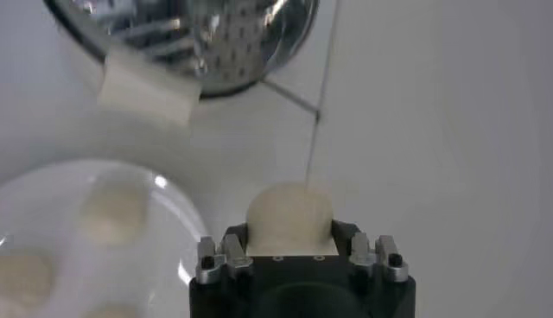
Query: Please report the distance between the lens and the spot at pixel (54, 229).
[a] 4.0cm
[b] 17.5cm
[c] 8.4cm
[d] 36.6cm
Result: [d]
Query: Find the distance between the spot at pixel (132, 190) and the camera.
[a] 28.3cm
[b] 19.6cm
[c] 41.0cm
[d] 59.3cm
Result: [c]
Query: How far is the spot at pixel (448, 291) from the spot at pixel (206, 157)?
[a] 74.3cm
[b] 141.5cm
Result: [a]
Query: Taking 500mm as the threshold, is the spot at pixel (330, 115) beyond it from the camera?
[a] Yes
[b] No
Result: [a]
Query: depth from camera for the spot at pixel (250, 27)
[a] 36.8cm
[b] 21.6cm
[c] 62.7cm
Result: [a]
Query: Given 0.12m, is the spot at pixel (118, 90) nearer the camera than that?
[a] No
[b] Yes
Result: [a]
